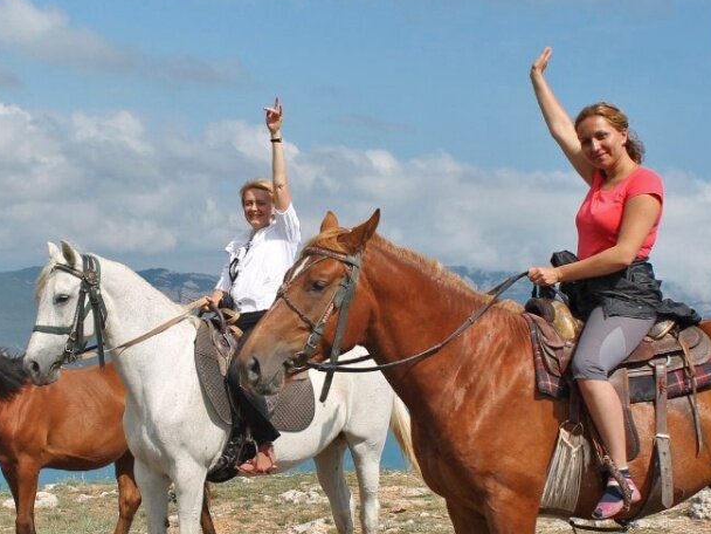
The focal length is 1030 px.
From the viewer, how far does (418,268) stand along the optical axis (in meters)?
6.46

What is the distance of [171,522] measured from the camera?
14839mm

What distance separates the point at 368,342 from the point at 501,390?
0.85m

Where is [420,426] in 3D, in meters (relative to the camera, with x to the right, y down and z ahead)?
(0.40, 1.00, 6.48)

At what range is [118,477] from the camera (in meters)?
11.4

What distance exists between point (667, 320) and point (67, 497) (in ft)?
44.1

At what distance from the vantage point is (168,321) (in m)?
8.73

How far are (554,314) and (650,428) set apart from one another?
92 centimetres

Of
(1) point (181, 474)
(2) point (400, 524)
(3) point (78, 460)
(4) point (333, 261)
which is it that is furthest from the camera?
(2) point (400, 524)

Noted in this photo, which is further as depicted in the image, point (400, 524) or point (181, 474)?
point (400, 524)

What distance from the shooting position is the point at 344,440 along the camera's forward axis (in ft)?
33.2

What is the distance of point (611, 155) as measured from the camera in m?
6.55

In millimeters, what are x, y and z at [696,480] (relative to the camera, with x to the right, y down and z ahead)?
(2104, 1332, 6640)

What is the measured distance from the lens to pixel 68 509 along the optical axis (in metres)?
16.3

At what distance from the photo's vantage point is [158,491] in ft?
28.3

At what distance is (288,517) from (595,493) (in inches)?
350

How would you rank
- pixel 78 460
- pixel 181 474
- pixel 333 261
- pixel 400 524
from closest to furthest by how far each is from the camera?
1. pixel 333 261
2. pixel 181 474
3. pixel 78 460
4. pixel 400 524

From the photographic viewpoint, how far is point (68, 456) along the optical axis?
1108 centimetres

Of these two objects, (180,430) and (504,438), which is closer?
(504,438)

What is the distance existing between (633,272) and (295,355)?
2176mm

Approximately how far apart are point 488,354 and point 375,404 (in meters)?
3.81

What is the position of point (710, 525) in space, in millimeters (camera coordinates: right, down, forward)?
(4463, 3276, 13530)

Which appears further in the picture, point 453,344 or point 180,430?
point 180,430
